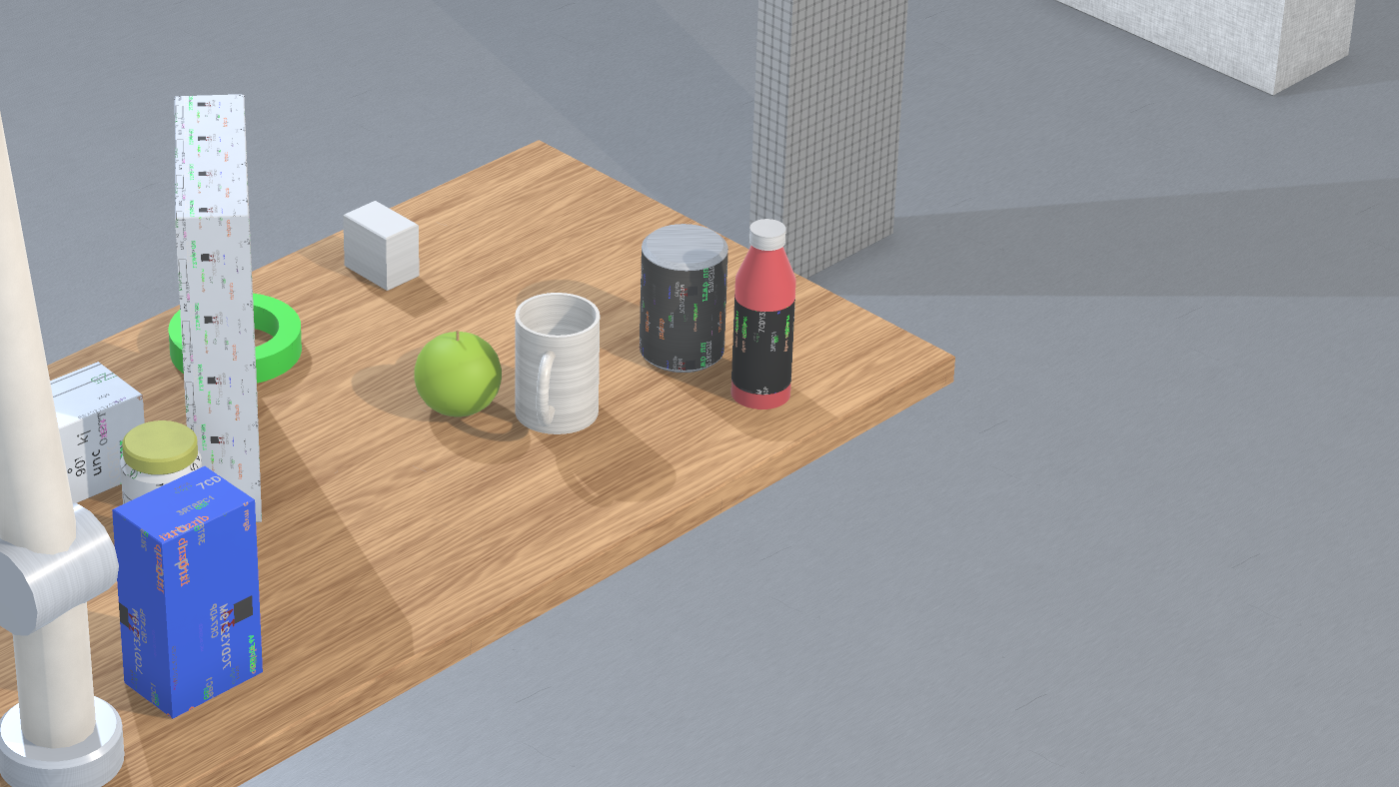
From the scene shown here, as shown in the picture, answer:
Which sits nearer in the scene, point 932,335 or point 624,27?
point 932,335

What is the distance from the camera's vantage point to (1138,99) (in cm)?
497.3

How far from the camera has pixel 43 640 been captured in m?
2.675

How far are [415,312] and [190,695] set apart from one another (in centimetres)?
58.9

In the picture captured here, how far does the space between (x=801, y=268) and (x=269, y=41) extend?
91.8 centimetres

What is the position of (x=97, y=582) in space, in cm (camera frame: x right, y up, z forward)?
(-42.8, -13.5, 267.1)

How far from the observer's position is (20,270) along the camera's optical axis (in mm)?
2554

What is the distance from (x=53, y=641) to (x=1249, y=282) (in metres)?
2.243

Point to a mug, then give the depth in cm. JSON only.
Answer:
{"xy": [557, 363], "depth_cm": 311.5}

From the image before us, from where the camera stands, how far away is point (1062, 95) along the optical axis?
497.6 centimetres

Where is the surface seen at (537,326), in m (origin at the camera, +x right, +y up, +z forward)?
(-0.137, 0.057, 3.169)

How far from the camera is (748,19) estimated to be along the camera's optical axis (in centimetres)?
513.4

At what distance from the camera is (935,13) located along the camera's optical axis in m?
5.165

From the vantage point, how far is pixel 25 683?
2706 millimetres

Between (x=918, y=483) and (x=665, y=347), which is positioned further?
(x=918, y=483)

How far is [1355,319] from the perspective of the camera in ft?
14.839

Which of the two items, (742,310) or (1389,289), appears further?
(1389,289)

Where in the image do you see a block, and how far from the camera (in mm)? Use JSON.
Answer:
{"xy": [381, 245], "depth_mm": 3317}

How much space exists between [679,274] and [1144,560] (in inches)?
42.37
